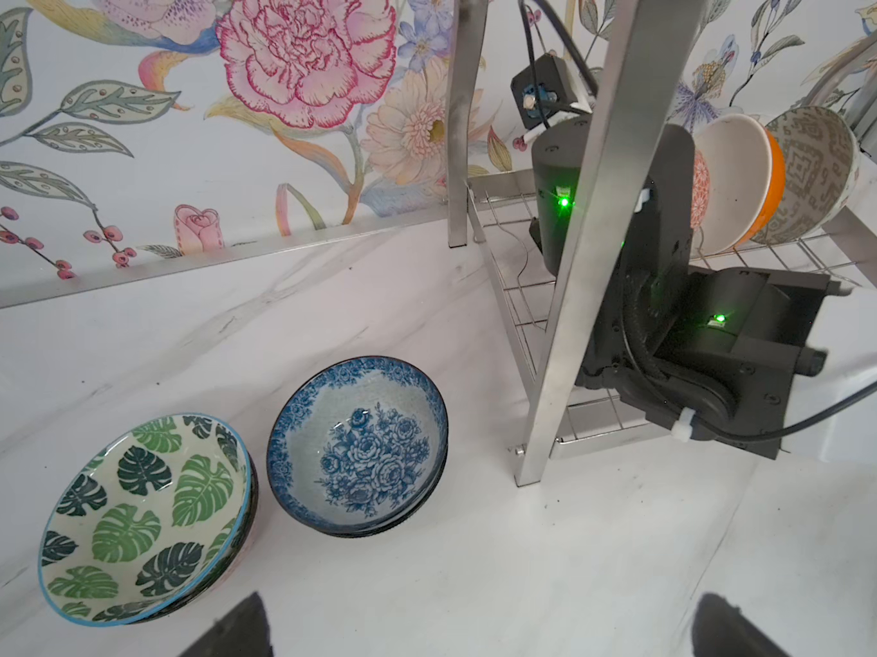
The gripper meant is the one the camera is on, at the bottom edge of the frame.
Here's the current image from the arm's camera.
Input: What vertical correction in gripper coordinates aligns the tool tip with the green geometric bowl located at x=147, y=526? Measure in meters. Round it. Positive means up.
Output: -0.13
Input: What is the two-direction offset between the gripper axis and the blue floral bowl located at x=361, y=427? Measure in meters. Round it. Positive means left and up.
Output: [0.09, -0.09]
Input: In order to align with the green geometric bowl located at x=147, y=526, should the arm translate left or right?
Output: left
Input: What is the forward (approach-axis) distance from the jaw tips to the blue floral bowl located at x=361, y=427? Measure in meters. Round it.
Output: 0.22
